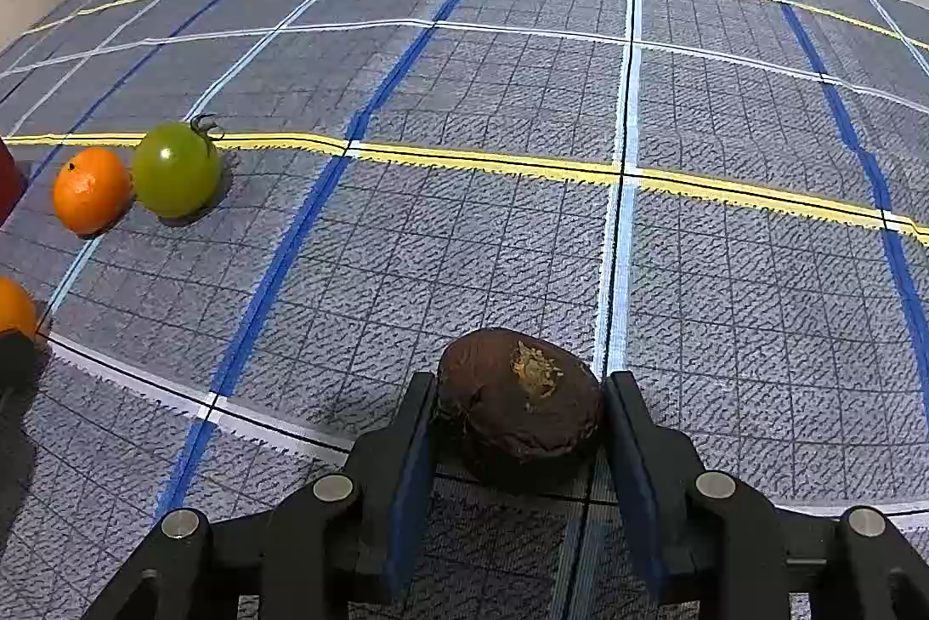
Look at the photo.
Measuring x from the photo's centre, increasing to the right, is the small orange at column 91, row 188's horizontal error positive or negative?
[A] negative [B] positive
A

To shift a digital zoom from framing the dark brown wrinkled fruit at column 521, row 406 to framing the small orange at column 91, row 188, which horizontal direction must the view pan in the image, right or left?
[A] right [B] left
B

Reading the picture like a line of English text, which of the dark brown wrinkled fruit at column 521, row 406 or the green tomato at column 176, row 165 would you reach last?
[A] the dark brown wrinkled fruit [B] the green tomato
A

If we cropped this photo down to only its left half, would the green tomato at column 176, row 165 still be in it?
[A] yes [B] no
A

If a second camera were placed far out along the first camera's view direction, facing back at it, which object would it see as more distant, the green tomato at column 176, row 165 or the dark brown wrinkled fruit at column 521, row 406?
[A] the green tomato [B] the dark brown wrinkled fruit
B

